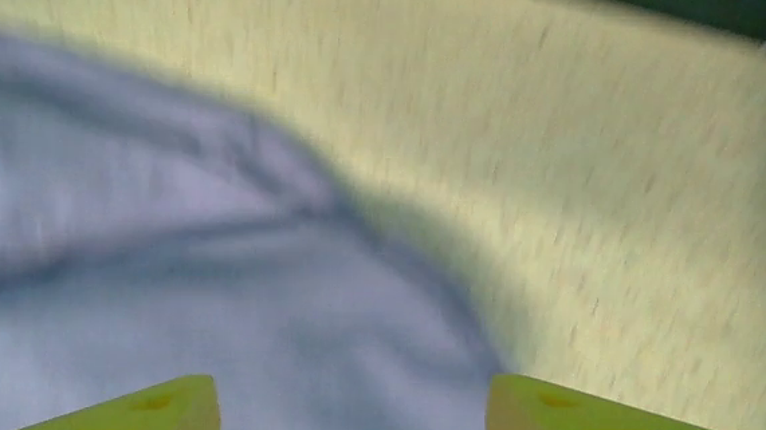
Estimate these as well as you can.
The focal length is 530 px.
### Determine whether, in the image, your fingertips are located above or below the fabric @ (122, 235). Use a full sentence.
The fingertips appear below the fabric @ (122, 235) in the image.

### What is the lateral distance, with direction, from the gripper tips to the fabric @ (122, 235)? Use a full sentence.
The TCP must translate sideways to align with the fabric, by 116 millimeters to the left.

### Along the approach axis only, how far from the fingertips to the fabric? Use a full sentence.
Looking down the gripper's axis, the fingertips are behind the fabric by 167 millimeters.

